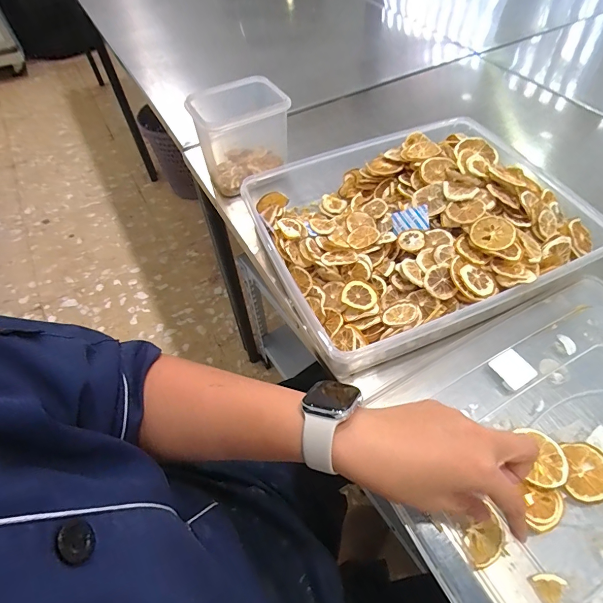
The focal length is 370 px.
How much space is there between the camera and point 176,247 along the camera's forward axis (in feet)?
4.886

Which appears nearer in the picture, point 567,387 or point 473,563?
point 473,563

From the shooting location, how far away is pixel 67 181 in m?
1.724

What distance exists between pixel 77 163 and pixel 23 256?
0.631m

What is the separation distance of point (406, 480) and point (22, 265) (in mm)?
1698

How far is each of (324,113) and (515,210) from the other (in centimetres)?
42.5

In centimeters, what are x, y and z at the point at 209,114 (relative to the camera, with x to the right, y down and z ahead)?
(-13.1, -26.6, 53.3)

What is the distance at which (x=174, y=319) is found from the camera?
130.3 cm

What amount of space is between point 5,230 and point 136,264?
0.623 metres

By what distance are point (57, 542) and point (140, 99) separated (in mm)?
1904

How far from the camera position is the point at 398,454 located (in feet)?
0.835

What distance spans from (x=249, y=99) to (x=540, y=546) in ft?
1.992

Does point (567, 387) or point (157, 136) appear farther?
point (157, 136)

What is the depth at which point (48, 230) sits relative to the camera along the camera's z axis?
154.6 cm

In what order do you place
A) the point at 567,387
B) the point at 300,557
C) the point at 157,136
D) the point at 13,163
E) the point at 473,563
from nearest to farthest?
the point at 473,563
the point at 567,387
the point at 300,557
the point at 157,136
the point at 13,163

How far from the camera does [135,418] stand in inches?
12.00

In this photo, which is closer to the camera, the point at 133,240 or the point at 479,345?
the point at 479,345

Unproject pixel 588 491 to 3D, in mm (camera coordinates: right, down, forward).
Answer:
(241, 160, 313)

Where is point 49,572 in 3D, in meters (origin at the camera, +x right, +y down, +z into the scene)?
(-0.118, 0.128, 0.175)

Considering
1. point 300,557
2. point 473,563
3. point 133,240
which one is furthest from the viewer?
point 133,240

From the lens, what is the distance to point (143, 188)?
1.653m

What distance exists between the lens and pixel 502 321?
415 mm

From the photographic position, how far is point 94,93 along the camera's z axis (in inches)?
79.77
